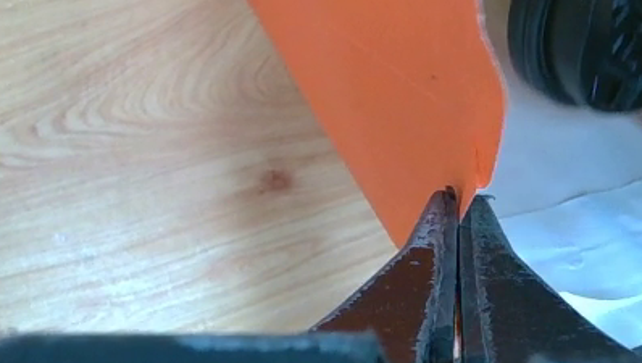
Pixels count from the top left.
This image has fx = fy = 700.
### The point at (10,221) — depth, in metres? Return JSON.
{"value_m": 0.336}

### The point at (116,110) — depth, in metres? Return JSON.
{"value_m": 0.343}

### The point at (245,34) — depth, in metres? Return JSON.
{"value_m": 0.353}

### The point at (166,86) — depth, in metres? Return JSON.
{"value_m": 0.347}

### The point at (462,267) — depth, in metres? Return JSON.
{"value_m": 0.103}

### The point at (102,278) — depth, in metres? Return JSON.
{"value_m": 0.341}

